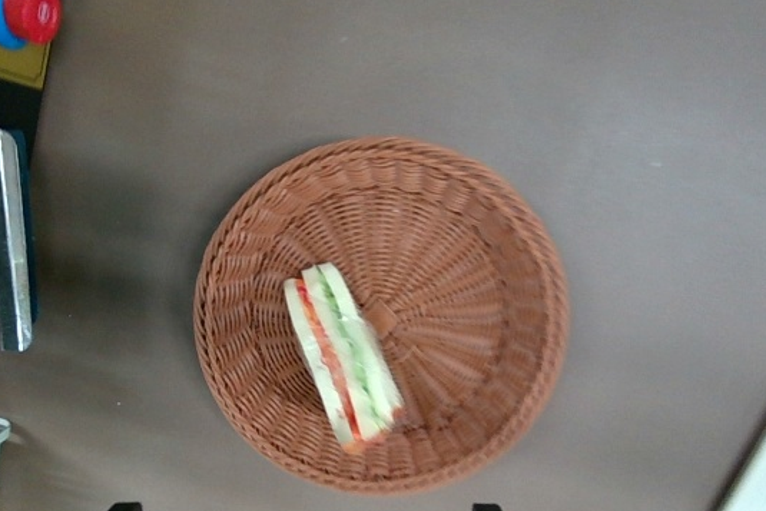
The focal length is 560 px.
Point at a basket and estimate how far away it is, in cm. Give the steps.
Position in the image: (491, 255)
Endpoints: (194, 315), (567, 315)
Size in the image = 567 - 194 = 373 px
Real size ≈ 29.0 cm
Distance = focal length × real size / size in the image = 560 × 29.0 / 373 = 43.5 cm
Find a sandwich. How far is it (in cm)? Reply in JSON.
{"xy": [342, 355], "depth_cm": 41.1}
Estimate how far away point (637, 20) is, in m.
0.412
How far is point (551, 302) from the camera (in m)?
0.420
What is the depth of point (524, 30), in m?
0.417
